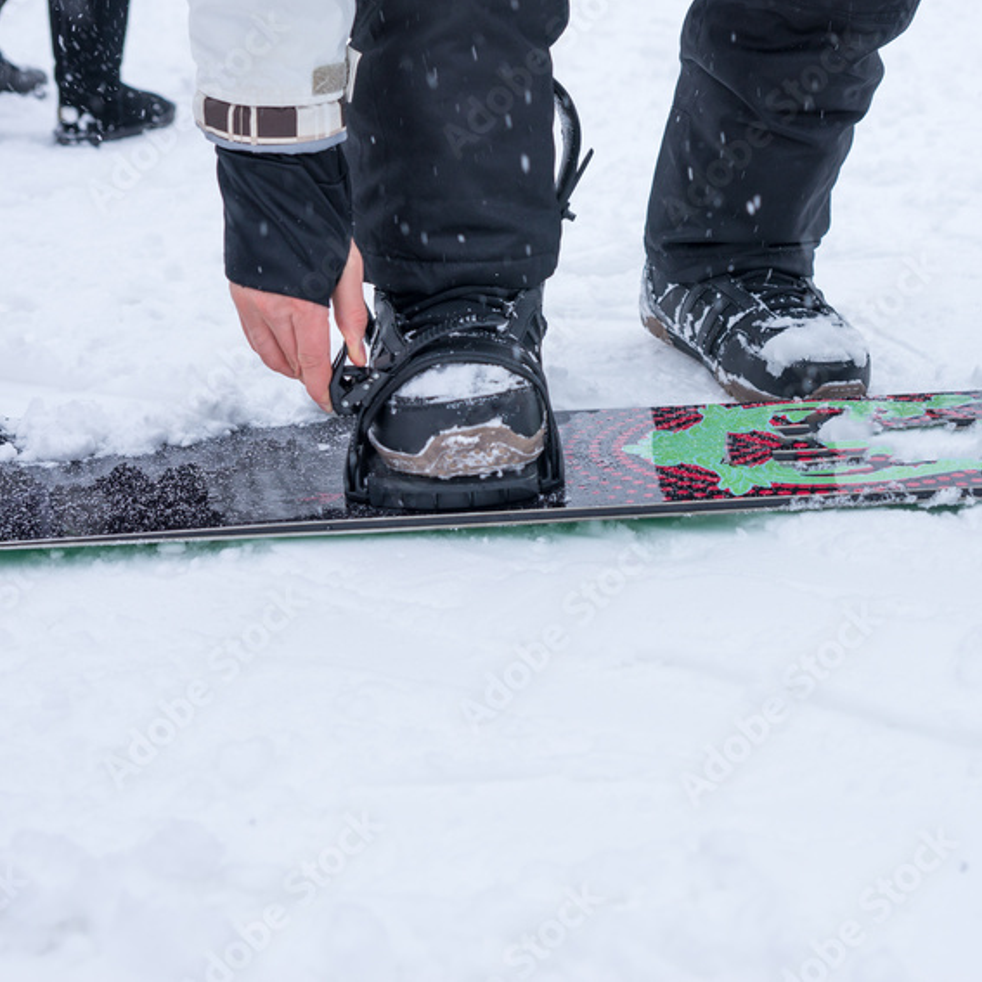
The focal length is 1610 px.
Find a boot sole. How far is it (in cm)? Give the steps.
Location: (742, 385)
Endpoints: (645, 329), (865, 395)
Span in pixels = √((865 - 645)² + (395 - 329)²) = 230 px
True span ≈ 22.0 cm
Distance from the camera = focal length · true span / span in pixels = 1610 · 22.0 / 230 = 154.0 cm
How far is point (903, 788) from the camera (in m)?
1.024
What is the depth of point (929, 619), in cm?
116.2
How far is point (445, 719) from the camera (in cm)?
107.3
